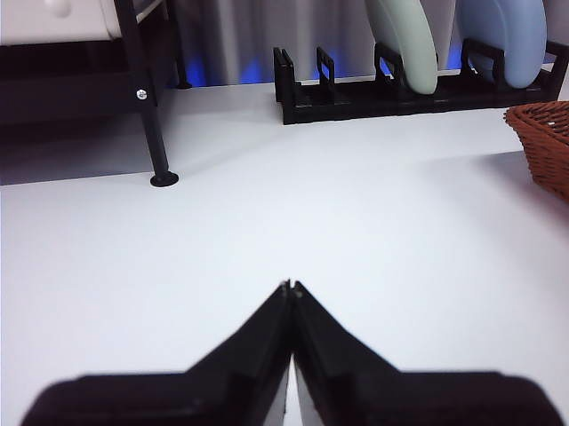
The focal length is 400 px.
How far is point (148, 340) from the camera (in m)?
0.246
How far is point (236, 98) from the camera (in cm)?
65.2
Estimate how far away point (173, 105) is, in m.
0.628
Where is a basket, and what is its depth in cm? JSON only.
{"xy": [540, 124], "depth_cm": 35.7}
